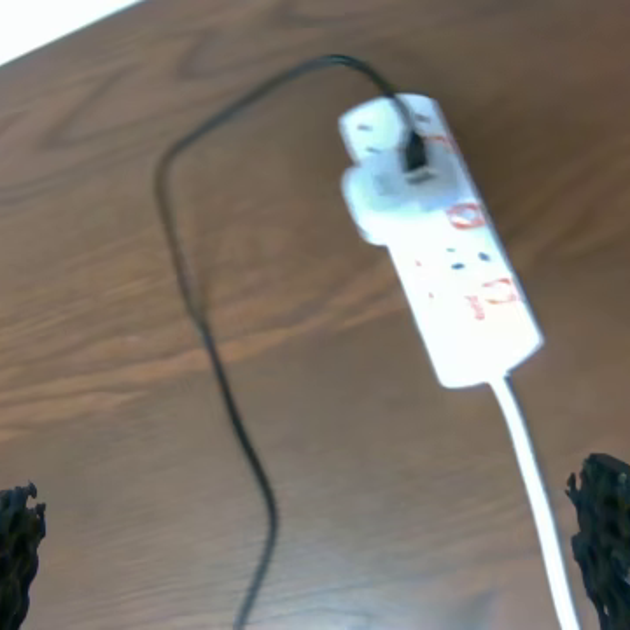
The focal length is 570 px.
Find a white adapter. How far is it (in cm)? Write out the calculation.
Pixel: (419, 212)
Edges: (439, 381), (539, 334)
Size in pixels = √((539 − 439)² + (381 − 334)²) = 110 px
True size ≈ 6.6 cm
Depth = focal length × true size ÷ size in pixels = 570 × 6.6 ÷ 110 = 34.2 cm
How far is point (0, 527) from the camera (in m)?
0.088
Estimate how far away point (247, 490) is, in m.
0.383
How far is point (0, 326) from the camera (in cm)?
46.4
